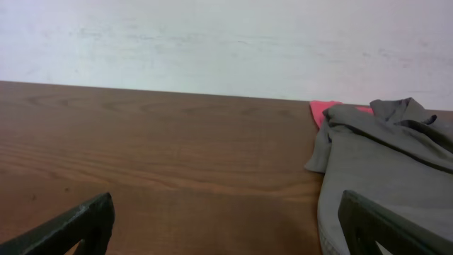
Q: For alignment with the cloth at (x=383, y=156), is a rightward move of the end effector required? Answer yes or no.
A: Yes.
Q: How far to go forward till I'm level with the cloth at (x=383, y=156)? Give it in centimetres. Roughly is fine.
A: Still 21 centimetres.
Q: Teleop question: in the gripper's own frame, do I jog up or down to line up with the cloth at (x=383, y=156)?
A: You'd move down.
